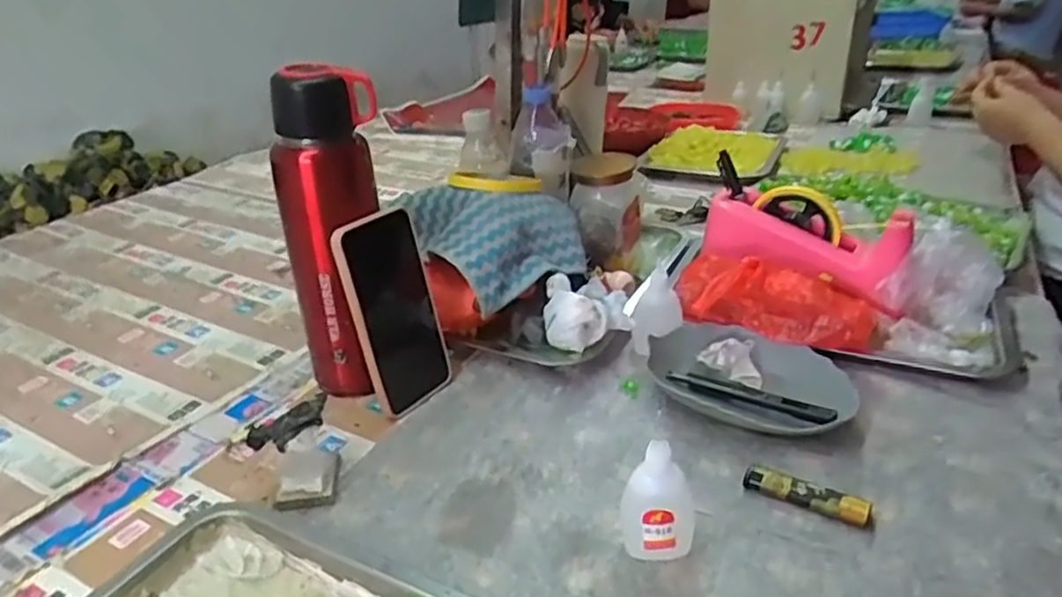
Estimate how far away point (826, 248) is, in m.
0.651
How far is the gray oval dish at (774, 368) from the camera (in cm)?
58.1
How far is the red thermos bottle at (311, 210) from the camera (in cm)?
56.7
